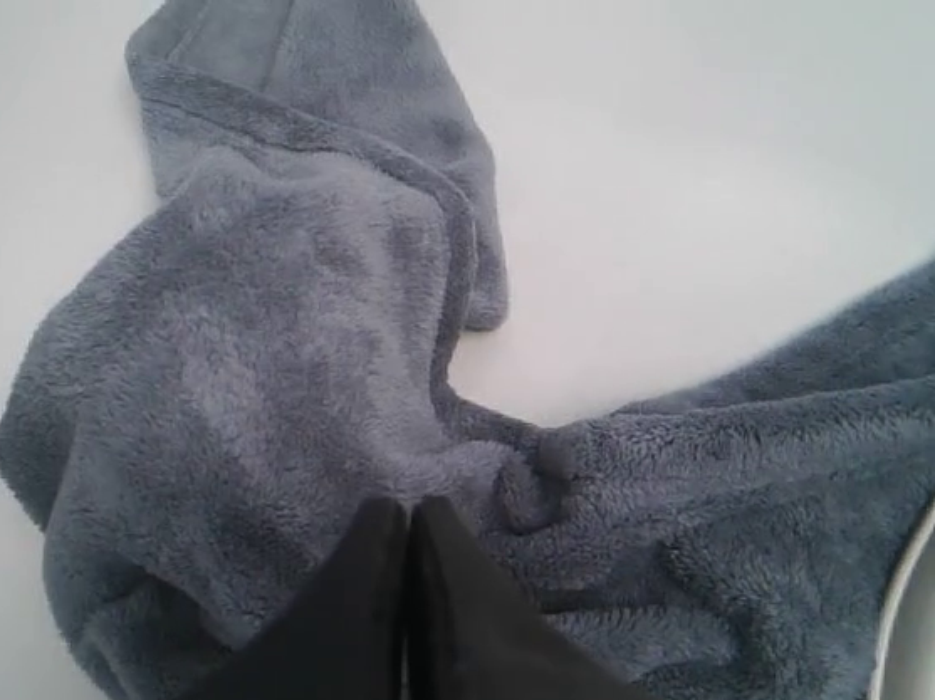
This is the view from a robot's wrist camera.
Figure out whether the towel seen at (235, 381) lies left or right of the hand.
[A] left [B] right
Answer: [A] left
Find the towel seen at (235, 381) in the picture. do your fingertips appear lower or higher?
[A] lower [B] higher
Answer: [A] lower
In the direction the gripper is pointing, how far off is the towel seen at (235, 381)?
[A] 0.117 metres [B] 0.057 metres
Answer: [A] 0.117 metres
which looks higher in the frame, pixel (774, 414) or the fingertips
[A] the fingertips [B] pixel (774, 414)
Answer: [B] pixel (774, 414)
